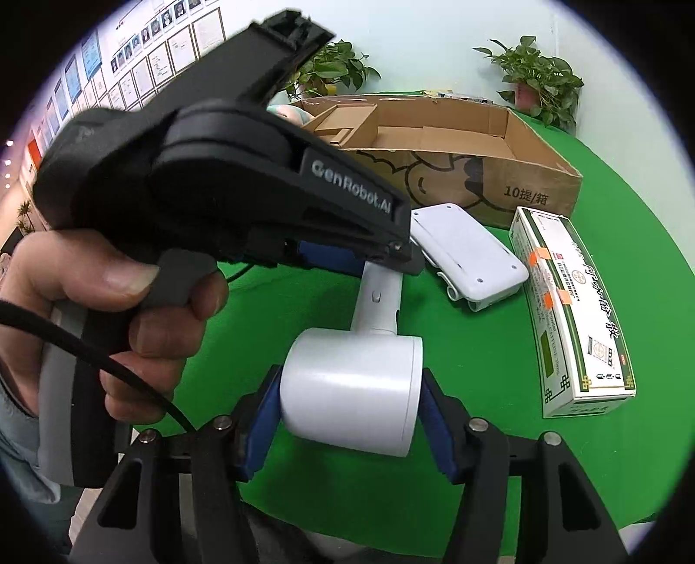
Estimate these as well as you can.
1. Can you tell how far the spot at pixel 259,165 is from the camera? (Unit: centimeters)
4.8
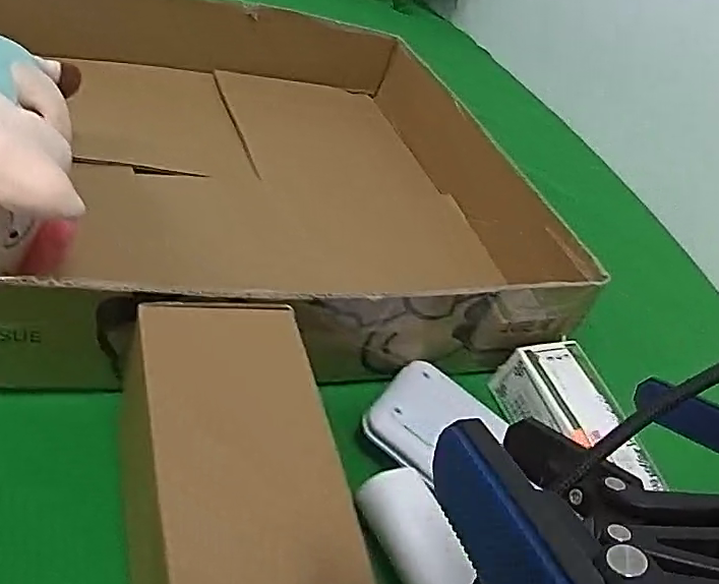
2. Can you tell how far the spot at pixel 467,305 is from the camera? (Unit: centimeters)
32.5
